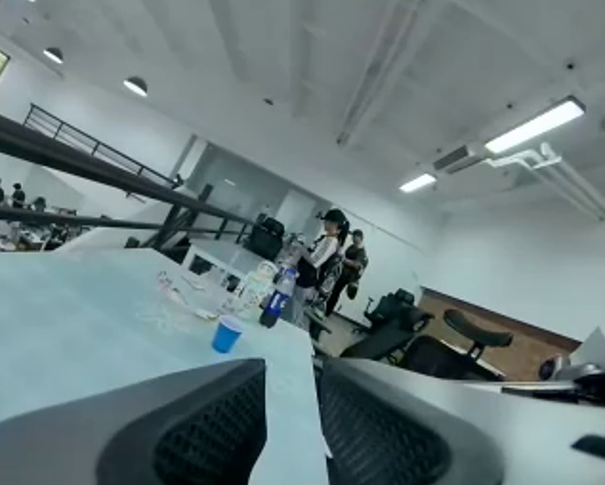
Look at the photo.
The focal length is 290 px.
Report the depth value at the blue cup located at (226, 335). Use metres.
The distance from the camera to the blue cup located at (226, 335) comes out to 0.7 metres.
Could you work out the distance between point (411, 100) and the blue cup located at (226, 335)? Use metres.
Taking depth into account, point (411, 100) and the blue cup located at (226, 335) are 4.1 metres apart.
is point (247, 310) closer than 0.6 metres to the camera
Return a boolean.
False
